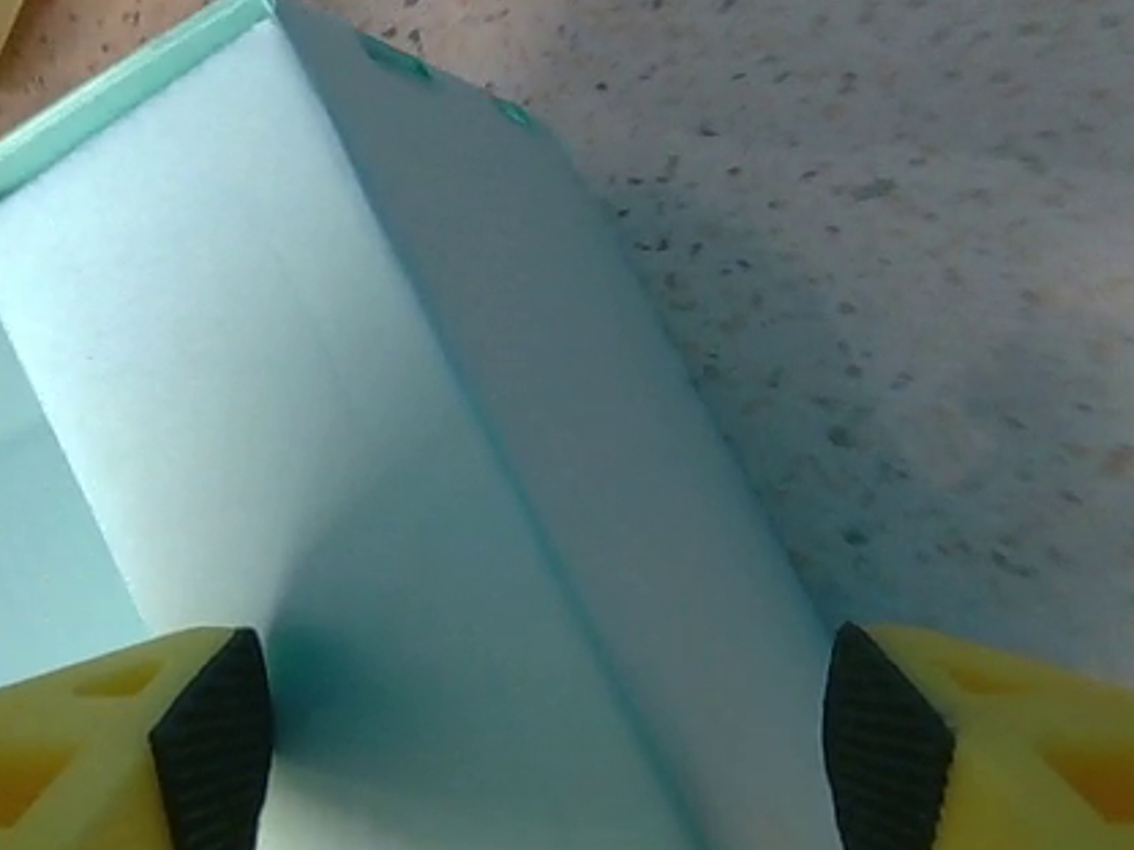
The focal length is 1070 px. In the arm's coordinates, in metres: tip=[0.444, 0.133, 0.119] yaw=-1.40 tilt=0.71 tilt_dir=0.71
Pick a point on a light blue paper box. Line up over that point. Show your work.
Light blue paper box: at (350, 369)
Spot straight below the gripper: (548, 679)
Error right in the image ≈ -0.015 m
Error up in the image ≈ 0.027 m
Image right, in the arm's axes = (cos(yaw), sin(yaw)) = (cos(-1.40), sin(-1.40)) = (0.170, -0.985)
Image up, in the arm's axes = (-sin(yaw), cos(yaw)) = (0.985, 0.170)
Move = error right × image right + error up × image up = -0.015 × (0.170, -0.985) + 0.027 × (0.985, 0.170) = (0.024, 0.019) m
Target = tip + move = (0.444, 0.133) + (0.024, 0.019) = (0.468, 0.152) m
Distance to move = √(0.024² + 0.019²) = 0.031 m
Lined up already (within 0.02 m)? 0.031 ≥ 0.02, so no
